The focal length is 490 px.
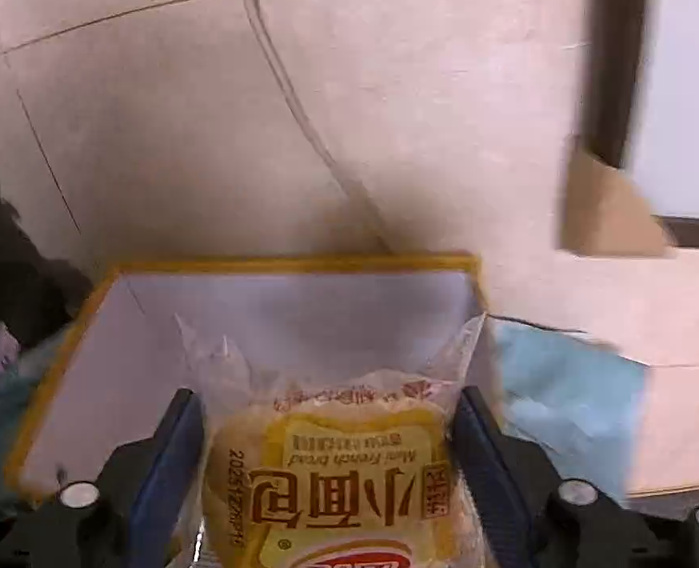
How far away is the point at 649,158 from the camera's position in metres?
0.291

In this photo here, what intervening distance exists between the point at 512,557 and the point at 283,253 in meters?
0.399

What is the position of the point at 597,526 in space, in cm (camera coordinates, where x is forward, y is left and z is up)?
(6.5, -4.0, -3.9)

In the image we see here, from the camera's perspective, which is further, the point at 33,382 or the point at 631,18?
the point at 33,382

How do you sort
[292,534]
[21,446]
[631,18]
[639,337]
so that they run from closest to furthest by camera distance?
[292,534], [631,18], [21,446], [639,337]

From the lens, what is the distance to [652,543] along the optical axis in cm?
6.5

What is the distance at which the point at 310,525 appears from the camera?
0.101 metres

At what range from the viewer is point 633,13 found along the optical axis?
0.219 meters

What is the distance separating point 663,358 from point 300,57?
0.501 m

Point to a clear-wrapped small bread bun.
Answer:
[337, 494]

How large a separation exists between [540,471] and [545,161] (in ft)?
1.036

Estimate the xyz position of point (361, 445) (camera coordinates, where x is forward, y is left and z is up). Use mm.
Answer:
(108, -3, -37)

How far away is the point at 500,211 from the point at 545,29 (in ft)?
0.511

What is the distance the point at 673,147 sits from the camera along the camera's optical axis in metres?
0.282

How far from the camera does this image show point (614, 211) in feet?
1.005

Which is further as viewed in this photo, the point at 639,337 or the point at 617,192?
the point at 639,337

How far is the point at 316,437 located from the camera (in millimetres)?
109

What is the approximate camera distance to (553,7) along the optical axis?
10.48 inches
